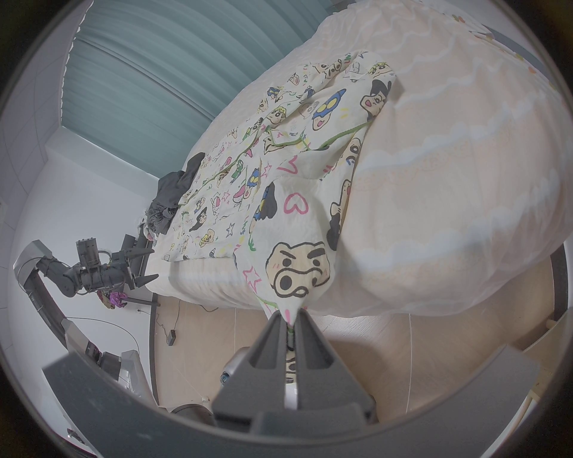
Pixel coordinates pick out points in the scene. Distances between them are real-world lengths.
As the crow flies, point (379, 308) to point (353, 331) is 41.4 cm.
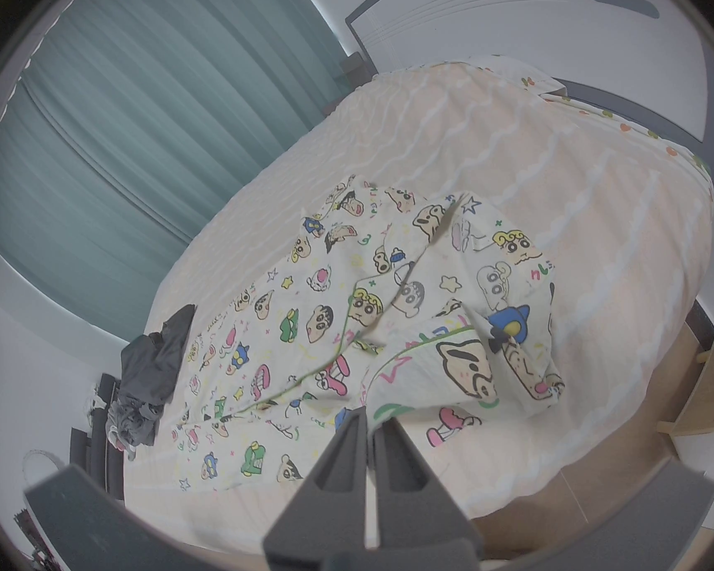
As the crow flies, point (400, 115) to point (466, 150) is 21.2 cm.
